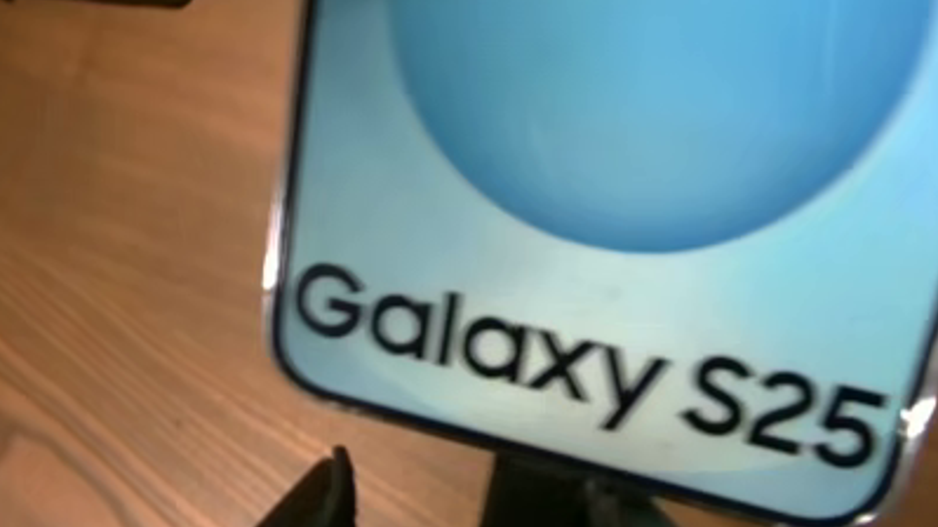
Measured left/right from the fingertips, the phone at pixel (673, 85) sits 2 cm to the right.
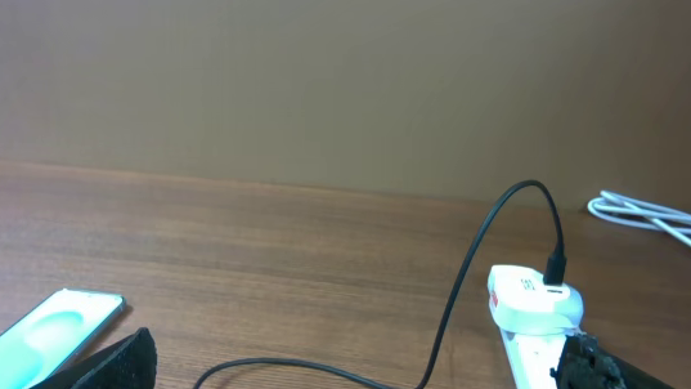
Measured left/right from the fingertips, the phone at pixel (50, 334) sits 25 cm to the left.
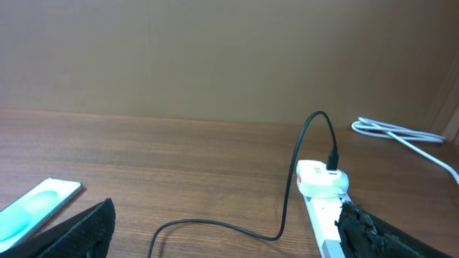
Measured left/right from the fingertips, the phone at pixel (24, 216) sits 27 cm to the left.
